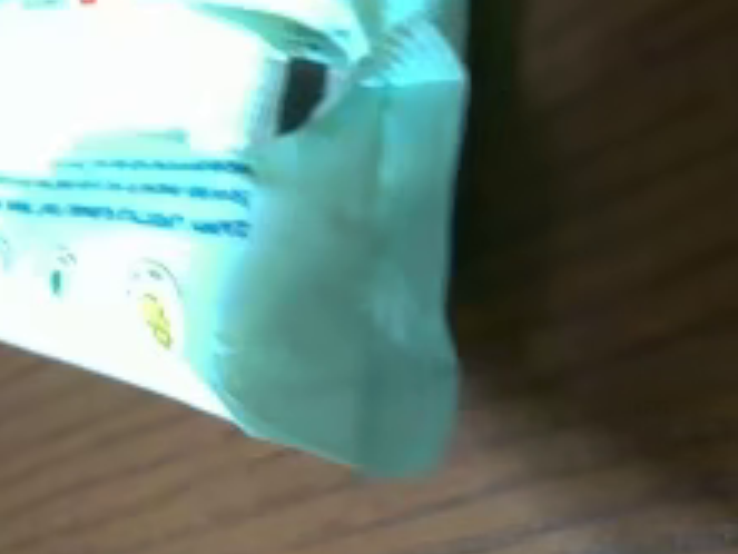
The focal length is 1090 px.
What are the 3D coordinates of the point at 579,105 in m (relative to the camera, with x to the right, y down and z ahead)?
(0.023, -0.019, 0.116)

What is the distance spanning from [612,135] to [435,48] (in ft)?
0.068

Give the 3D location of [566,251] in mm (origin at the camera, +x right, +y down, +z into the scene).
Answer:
(21, -3, 117)

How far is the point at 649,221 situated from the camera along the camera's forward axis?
11.1cm

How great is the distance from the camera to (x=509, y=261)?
0.401 feet

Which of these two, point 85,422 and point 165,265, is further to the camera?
point 85,422

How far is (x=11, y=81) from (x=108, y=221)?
0.096ft

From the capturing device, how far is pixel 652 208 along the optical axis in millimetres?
111

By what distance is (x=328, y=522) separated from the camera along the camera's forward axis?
142mm

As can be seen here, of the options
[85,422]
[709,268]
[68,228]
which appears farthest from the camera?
[85,422]

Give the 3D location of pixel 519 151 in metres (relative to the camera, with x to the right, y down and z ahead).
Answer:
(0.017, -0.014, 0.121)

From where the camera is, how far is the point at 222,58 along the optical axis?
0.117 m

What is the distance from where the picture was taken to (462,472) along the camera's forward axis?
0.419 feet

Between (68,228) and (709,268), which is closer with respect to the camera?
(709,268)

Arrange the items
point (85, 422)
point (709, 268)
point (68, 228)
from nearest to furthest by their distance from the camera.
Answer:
point (709, 268) < point (68, 228) < point (85, 422)

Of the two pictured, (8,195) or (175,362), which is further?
(8,195)

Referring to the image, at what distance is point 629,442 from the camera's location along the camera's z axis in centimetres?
11.3

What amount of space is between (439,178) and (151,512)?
0.080 meters

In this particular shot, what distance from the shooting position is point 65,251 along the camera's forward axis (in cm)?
13.6

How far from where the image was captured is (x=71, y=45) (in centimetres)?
13.5

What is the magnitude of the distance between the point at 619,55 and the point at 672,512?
4.8 centimetres
